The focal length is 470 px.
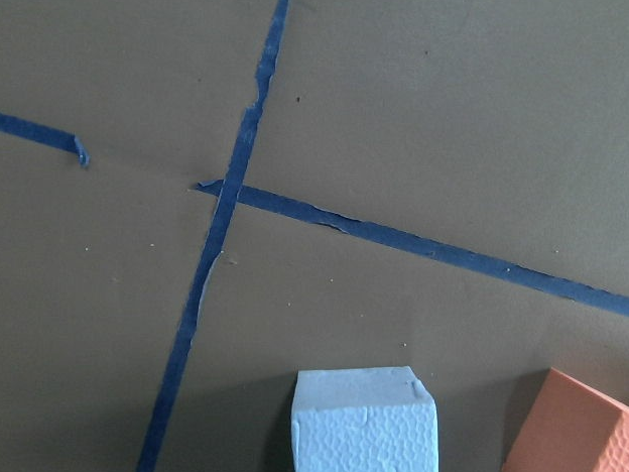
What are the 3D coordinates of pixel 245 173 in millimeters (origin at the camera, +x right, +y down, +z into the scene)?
(-37, -33, 250)

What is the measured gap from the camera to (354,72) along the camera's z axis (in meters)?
0.249

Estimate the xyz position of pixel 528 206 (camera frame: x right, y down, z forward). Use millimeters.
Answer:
(114, -16, 248)

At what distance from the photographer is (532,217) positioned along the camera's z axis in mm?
247

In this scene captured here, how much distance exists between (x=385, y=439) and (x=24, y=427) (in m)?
0.197

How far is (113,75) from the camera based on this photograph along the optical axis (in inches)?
9.92

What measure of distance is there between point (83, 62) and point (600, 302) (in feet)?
1.003

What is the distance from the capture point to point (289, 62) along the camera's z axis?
250 millimetres

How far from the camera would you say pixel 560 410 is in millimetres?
222

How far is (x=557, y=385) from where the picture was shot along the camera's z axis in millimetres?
234

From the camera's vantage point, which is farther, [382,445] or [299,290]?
[299,290]

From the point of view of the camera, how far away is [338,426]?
0.189 metres

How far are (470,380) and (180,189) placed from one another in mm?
185

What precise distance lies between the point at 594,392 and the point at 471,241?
89mm

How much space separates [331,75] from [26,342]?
0.716ft

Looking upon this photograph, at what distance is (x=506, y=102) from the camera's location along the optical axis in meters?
0.248

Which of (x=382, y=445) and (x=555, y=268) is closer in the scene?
(x=382, y=445)

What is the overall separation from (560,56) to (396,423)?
0.206 metres

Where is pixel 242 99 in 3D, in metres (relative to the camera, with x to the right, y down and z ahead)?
(-0.039, -0.073, 0.251)

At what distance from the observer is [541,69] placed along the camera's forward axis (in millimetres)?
248

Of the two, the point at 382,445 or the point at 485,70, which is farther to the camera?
the point at 485,70
